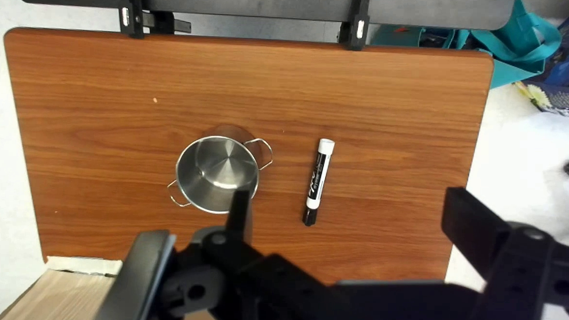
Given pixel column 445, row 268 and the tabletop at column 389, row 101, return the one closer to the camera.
tabletop at column 389, row 101
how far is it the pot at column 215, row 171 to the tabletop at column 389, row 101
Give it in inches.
9.6
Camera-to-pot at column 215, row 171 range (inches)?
18.9
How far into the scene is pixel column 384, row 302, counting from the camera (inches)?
3.4
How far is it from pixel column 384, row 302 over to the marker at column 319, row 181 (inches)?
15.0
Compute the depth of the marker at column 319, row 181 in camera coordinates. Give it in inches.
18.4
